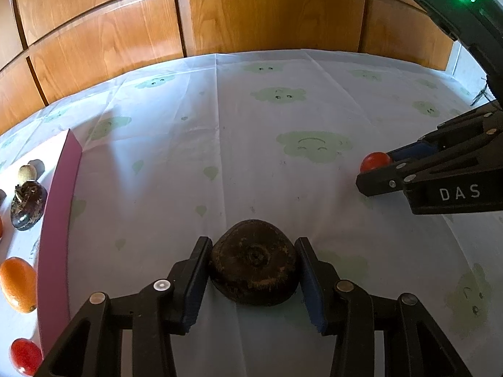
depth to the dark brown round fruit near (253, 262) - 95 mm.
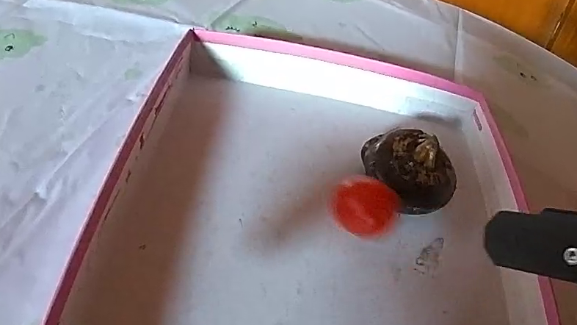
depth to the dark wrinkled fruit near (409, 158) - 202 mm.
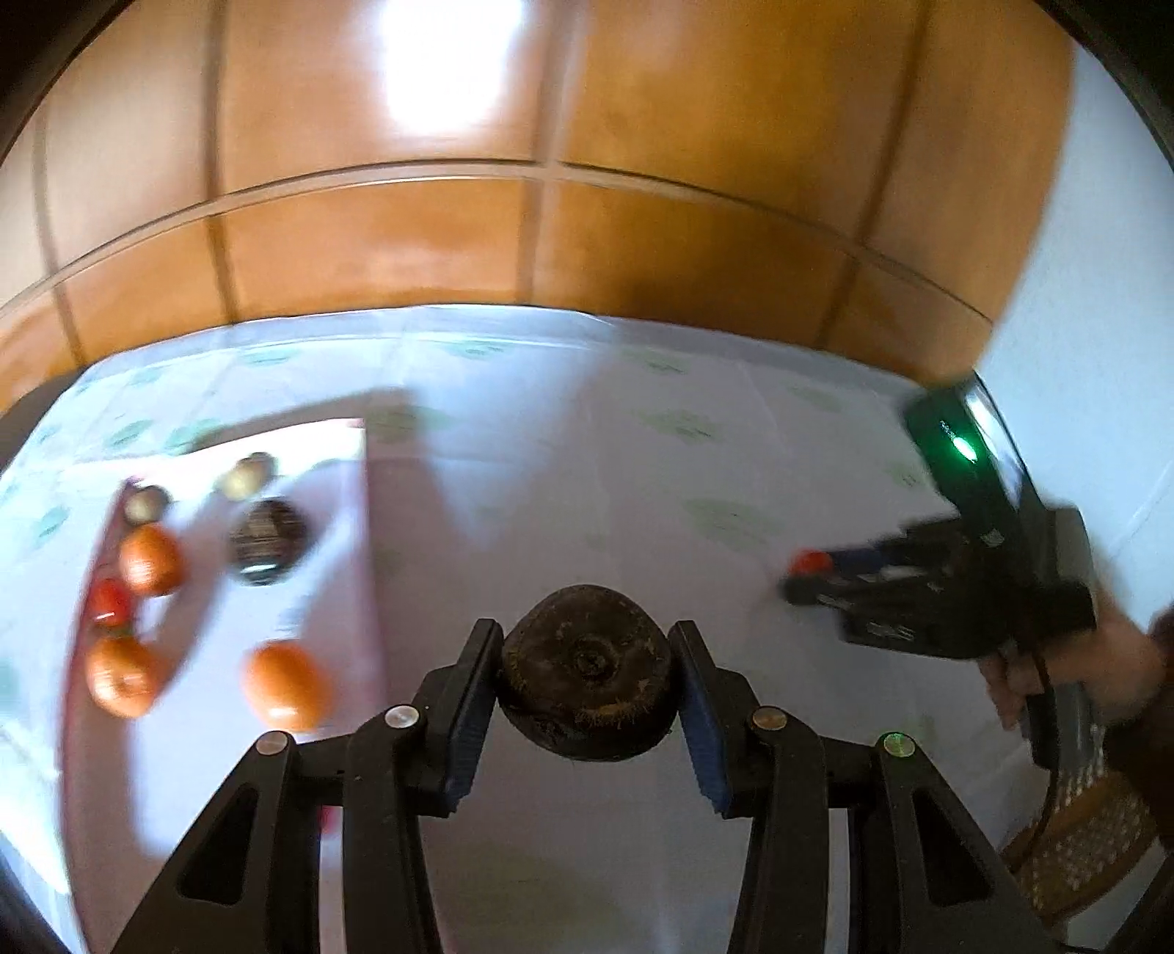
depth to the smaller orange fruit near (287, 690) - 131 mm.
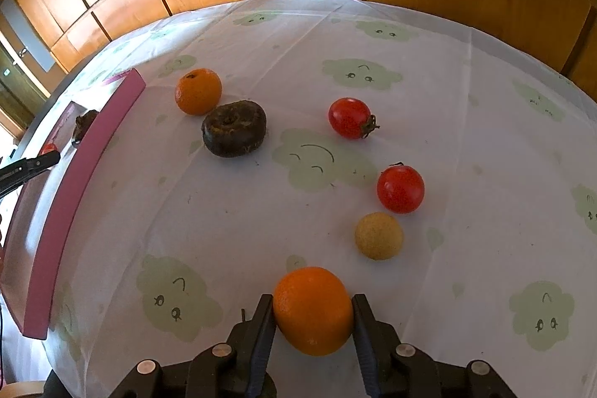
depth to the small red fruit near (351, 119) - 141 mm.
